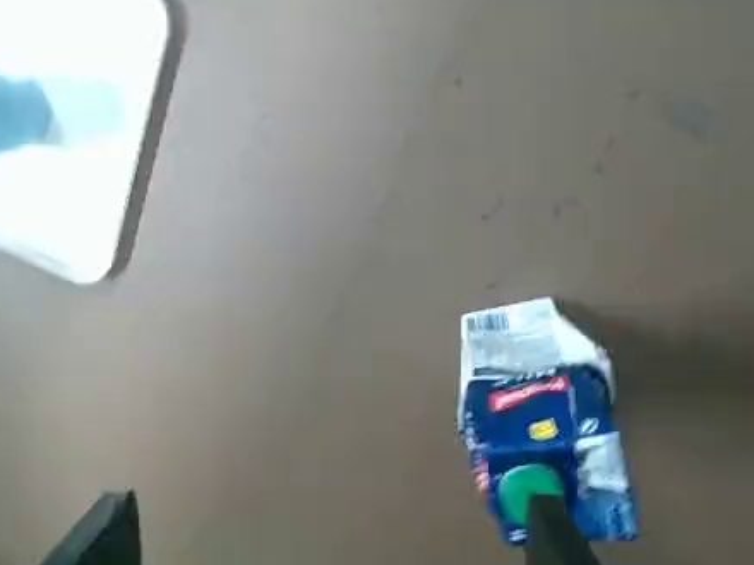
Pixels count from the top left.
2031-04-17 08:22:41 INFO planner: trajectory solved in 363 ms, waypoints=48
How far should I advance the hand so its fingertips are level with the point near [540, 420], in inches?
Close to 7.9 inches.
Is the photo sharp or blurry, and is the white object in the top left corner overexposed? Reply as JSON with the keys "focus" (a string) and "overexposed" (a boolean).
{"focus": "blurry", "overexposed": true}
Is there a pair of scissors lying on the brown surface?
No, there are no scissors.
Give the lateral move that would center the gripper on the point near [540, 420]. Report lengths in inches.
Looks like 3.9 inches to the right.
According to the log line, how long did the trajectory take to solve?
363 ms
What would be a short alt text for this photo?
Crumpled carton on a brown surface
